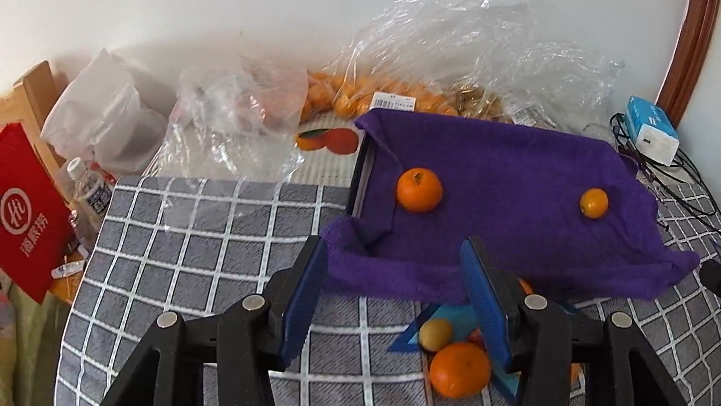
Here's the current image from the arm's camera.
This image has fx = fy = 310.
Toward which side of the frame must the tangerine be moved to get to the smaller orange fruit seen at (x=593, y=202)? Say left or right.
Right

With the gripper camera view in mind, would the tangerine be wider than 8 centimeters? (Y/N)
N

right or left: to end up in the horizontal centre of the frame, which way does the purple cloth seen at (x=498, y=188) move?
Left

